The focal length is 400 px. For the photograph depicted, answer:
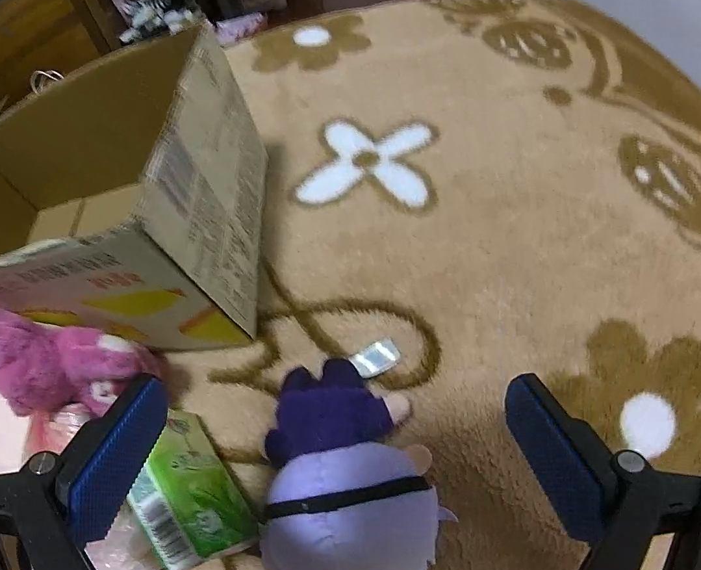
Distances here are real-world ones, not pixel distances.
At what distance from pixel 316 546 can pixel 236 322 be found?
10.6 cm

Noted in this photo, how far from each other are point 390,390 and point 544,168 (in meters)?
0.160

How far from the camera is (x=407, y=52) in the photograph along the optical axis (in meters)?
0.297

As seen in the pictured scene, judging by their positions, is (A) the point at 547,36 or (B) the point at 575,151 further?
(A) the point at 547,36

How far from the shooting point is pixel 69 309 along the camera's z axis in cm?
15.2

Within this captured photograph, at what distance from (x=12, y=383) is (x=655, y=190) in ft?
1.227

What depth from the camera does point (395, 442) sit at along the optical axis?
0.562ft

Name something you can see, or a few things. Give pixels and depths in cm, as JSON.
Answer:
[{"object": "green tissue pack", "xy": [190, 493], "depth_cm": 13.4}, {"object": "purple plush doll", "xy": [345, 506], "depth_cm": 12.3}]

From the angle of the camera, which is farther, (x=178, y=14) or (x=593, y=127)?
(x=178, y=14)

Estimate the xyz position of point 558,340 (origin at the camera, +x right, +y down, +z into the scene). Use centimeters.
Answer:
(10.3, 2.8, 17.9)

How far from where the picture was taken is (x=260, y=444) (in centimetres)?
18.2

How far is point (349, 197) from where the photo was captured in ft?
0.771

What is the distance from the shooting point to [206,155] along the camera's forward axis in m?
0.164

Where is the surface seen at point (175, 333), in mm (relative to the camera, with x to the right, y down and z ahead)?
(-87, 25, 185)

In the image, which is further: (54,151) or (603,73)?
(603,73)

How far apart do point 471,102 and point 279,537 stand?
0.280m

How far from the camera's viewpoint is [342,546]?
0.383 feet

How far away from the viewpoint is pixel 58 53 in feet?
3.067
